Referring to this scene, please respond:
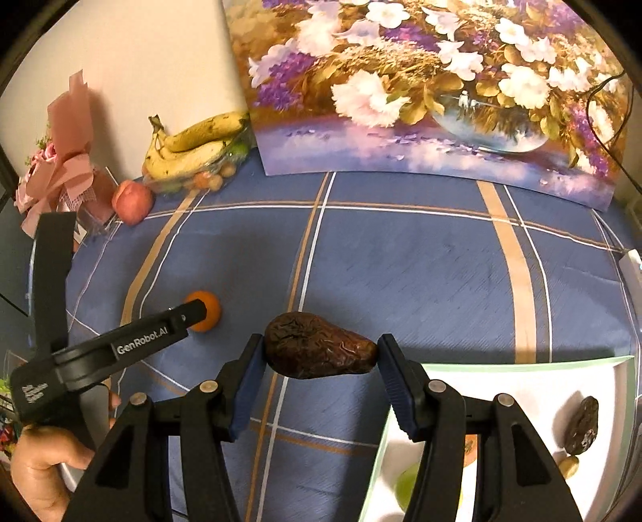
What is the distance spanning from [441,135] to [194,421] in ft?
1.066

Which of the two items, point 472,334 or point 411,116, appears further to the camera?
point 411,116

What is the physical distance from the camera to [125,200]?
1.034 ft

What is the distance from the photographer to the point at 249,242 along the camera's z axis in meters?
0.260

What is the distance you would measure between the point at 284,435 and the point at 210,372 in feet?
0.286

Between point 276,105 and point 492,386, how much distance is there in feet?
1.196

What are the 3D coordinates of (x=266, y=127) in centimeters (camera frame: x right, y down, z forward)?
(-6.9, -19.0, 27.2)

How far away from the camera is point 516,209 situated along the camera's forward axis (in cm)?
22.0

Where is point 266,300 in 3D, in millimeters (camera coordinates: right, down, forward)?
(-49, 23, 219)

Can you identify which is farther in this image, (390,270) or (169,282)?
(169,282)

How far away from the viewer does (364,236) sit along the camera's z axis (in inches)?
9.27

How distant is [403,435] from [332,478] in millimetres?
61

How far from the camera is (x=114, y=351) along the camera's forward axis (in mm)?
85

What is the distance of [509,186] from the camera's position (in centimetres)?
24.3

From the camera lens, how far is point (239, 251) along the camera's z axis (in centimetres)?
25.6

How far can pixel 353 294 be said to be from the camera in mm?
206

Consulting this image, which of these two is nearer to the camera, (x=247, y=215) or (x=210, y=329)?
(x=210, y=329)
